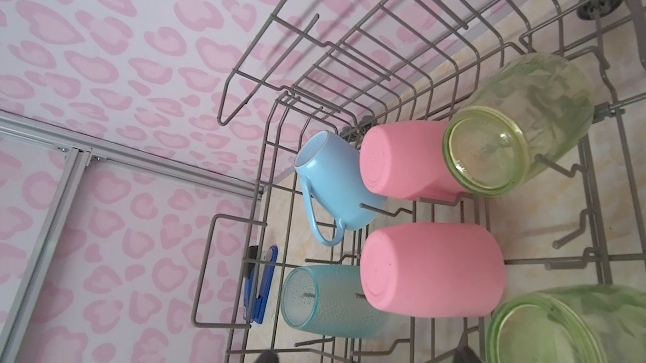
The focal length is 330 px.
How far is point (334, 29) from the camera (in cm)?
48.3
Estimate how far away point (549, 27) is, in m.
0.347
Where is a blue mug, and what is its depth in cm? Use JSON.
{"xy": [329, 159], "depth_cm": 37.8}
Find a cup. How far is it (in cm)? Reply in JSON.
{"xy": [431, 266], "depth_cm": 25.0}
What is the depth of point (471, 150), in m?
0.237
